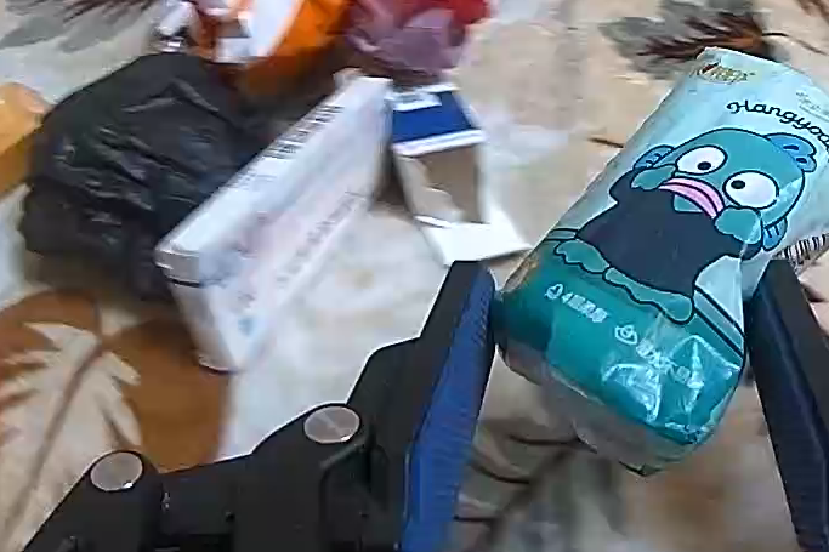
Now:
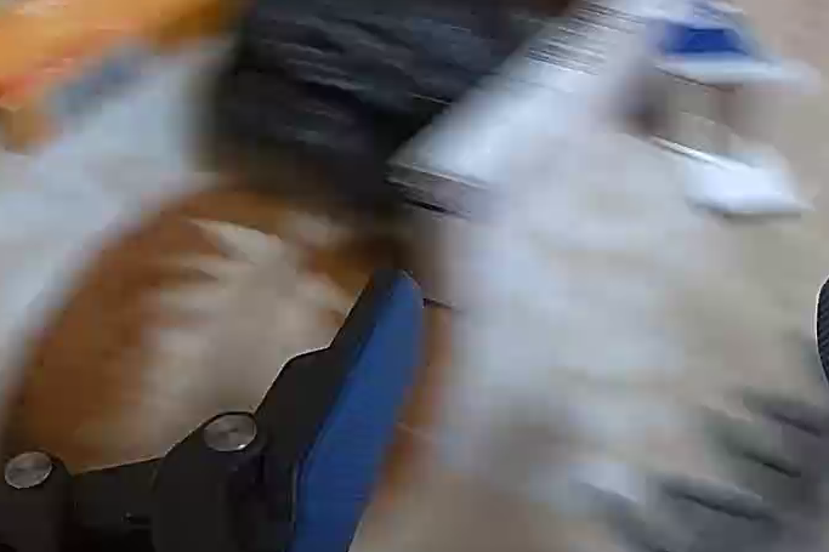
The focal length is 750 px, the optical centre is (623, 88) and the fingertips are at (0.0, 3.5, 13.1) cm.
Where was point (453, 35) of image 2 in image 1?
[198, 146]
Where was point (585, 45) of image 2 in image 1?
[306, 140]
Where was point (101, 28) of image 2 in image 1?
out of view
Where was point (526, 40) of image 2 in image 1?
[270, 143]
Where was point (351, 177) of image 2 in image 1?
[135, 273]
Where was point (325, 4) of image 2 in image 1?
[101, 132]
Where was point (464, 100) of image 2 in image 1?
[211, 197]
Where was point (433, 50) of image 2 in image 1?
[184, 160]
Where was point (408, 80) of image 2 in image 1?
[166, 187]
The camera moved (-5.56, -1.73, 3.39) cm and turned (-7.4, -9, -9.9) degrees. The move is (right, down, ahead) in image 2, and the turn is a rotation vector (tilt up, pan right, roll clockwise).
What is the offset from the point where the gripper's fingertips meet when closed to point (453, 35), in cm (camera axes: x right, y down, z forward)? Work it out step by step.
In image 1: (198, 146)
Lens distortion: too large to triangulate
Estimated depth: about 19.9 cm
Right of the camera = (x - centre x) * depth / focal length = (453 - 623) * 19.9 / 750 = -4.5 cm
Down from the camera = (y - centre y) * depth / focal length = (35 - 88) * 19.9 / 750 = -1.4 cm
Offset = (right, down, depth) - fingertips = (-4.5, -1.4, 19.9) - (0.0, 3.5, 13.1) = (-4.5, -4.9, 6.8) cm
If I closed now, would that point be between the fingertips? no
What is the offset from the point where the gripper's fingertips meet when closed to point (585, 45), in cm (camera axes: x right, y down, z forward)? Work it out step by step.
In image 1: (306, 140)
Lens distortion: too large to triangulate
Estimated depth: about 21.5 cm
Right of the camera = (x - centre x) * depth / focal length = (585 - 623) * 21.5 / 750 = -1.1 cm
Down from the camera = (y - centre y) * depth / focal length = (45 - 88) * 21.5 / 750 = -1.2 cm
Offset = (right, down, depth) - fingertips = (-1.1, -1.2, 21.5) - (0.0, 3.5, 13.1) = (-1.1, -4.7, 8.4) cm
If I closed now, would that point be between the fingertips? no
